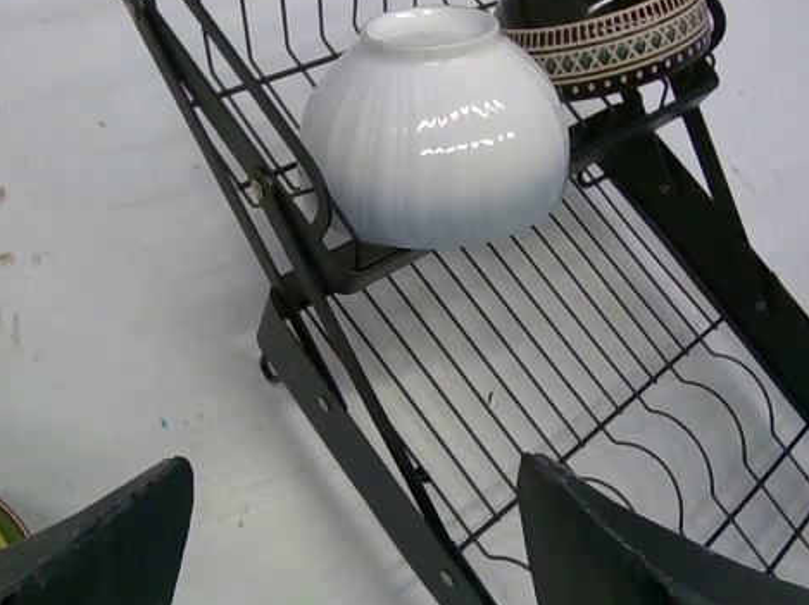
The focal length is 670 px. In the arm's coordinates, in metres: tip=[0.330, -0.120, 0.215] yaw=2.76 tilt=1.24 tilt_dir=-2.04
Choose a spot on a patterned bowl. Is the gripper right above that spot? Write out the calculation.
Patterned bowl: at (611, 11)
Spot straight below the gripper: (258, 552)
Offset right in the picture: about 0.125 m
Offset up in the picture: about 0.228 m
Picture right, in the arm's axes = (cos(yaw), sin(yaw)) = (cos(2.76), sin(2.76)) = (-0.928, 0.372)
Picture up, in the arm's axes = (-sin(yaw), cos(yaw)) = (-0.372, -0.928)
Move = offset right * picture right + offset up * picture up = 0.125 * (-0.928, 0.372) + 0.228 * (-0.372, -0.928) = (-0.201, -0.165) m
Target = tip + move = (0.330, -0.120) + (-0.201, -0.165) = (0.129, -0.285) m
Distance to move = sqrt((-0.201)^2 + (-0.165)^2) = 0.260 m
Lined up (within 0.02 m)? 0.260 >= 0.02, so no
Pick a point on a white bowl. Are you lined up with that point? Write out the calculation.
White bowl: at (435, 128)
Spot straight below the gripper: (258, 552)
Offset right in the picture: about 0.037 m
Offset up in the picture: about 0.138 m
Picture right, in the arm's axes = (cos(yaw), sin(yaw)) = (cos(2.76), sin(2.76)) = (-0.928, 0.372)
Picture up, in the arm's axes = (-sin(yaw), cos(yaw)) = (-0.372, -0.928)
Move = offset right * picture right + offset up * picture up = 0.037 * (-0.928, 0.372) + 0.138 * (-0.372, -0.928) = (-0.086, -0.114) m
Target = tip + move = (0.330, -0.120) + (-0.086, -0.114) = (0.244, -0.234) m
Distance to move = sqrt((-0.086)^2 + (-0.114)^2) = 0.143 m
Lined up (within 0.02 m)? 0.143 >= 0.02, so no
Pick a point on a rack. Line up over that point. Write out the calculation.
Rack: at (621, 340)
Spot straight below the gripper: (258, 552)
Offset right in the picture: about 0.224 m
Offset up in the picture: about 0.140 m
Picture right, in the arm's axes = (cos(yaw), sin(yaw)) = (cos(2.76), sin(2.76)) = (-0.928, 0.372)
Picture up, in the arm's axes = (-sin(yaw), cos(yaw)) = (-0.372, -0.928)
Move = offset right * picture right + offset up * picture up = 0.224 * (-0.928, 0.372) + 0.140 * (-0.372, -0.928) = (-0.260, -0.047) m
Target = tip + move = (0.330, -0.120) + (-0.260, -0.047) = (0.070, -0.167) m
Distance to move = sqrt((-0.260)^2 + (-0.047)^2) = 0.264 m
Lined up to begin with (within 0.02 m)? 0.264 >= 0.02, so no
